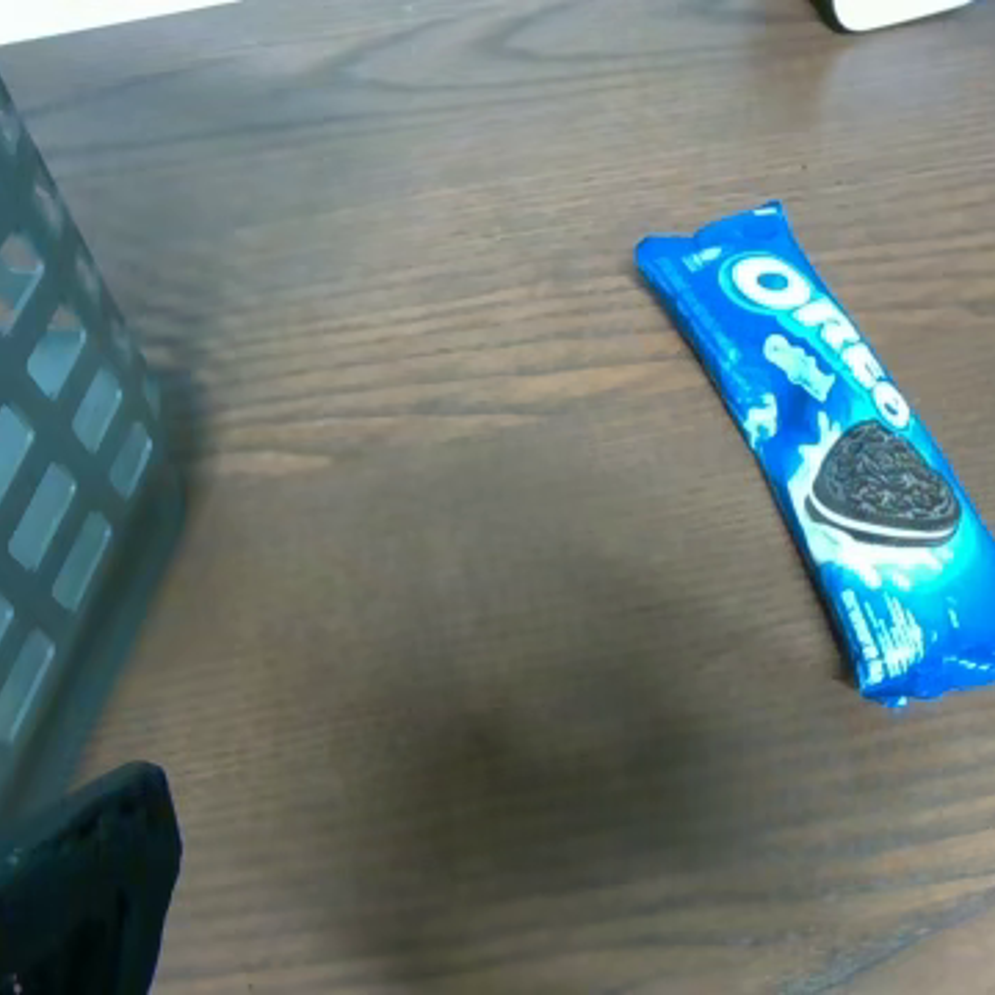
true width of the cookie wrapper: 4.9 cm
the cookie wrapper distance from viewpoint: 24.1 cm
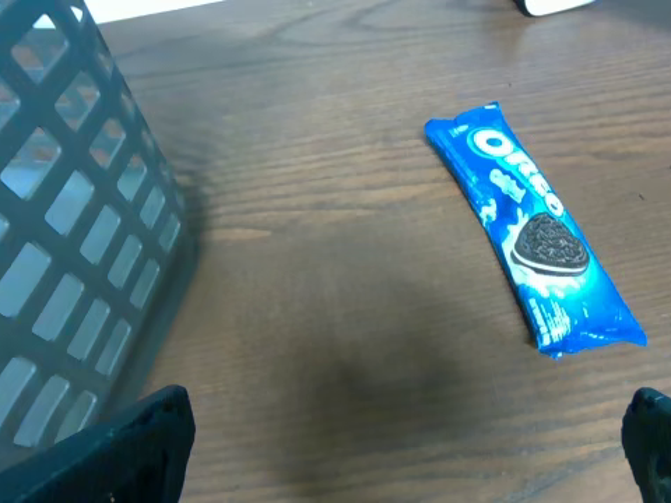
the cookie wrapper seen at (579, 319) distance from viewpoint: 24.1 cm
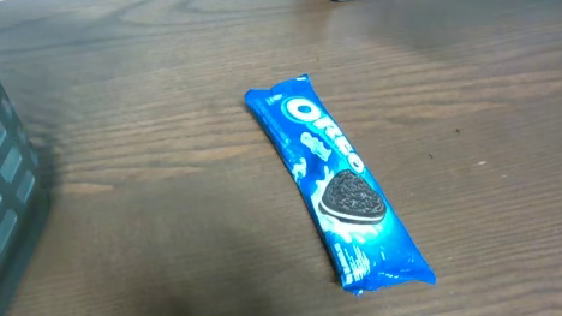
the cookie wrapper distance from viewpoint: 24.2 cm
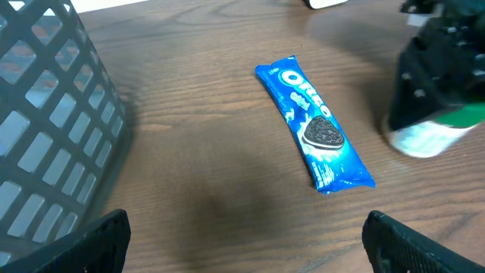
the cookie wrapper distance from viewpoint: 24.1 cm
